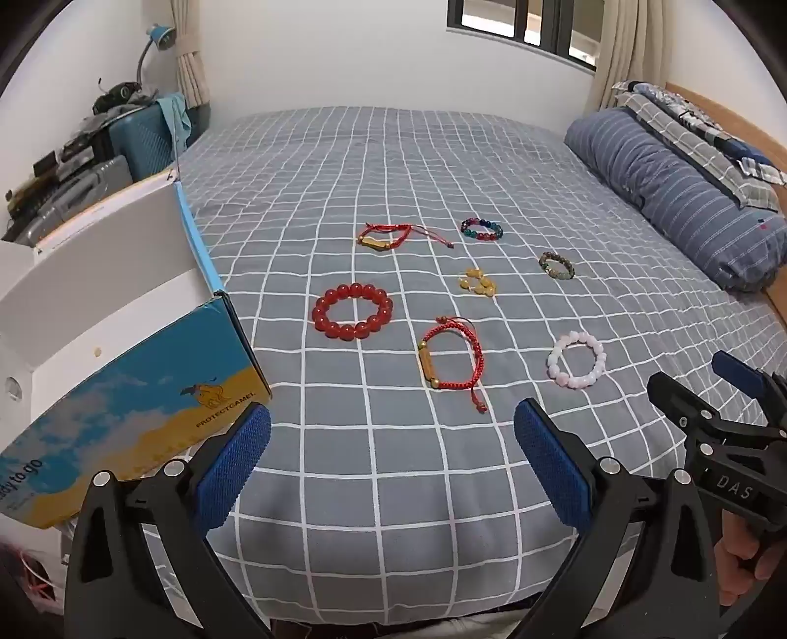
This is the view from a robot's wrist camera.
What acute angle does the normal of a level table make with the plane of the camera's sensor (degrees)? 46
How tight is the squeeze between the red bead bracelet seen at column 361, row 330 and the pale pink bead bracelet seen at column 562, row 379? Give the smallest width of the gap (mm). 157
